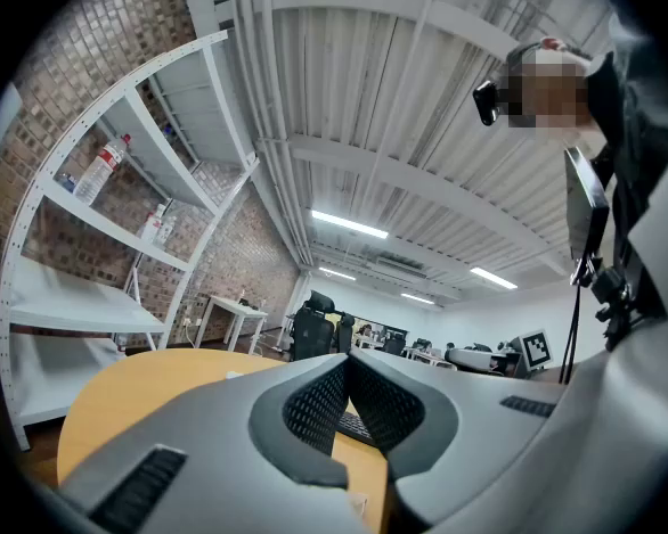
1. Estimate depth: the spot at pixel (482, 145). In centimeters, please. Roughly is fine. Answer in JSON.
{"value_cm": 116}
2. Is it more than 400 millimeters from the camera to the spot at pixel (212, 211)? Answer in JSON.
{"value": true}
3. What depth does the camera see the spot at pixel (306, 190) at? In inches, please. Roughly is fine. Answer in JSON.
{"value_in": 111}
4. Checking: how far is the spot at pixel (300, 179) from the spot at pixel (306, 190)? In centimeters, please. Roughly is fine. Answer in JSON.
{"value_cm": 27}
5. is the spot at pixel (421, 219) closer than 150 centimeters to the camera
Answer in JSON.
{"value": false}
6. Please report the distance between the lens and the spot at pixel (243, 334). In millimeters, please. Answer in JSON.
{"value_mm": 3002}
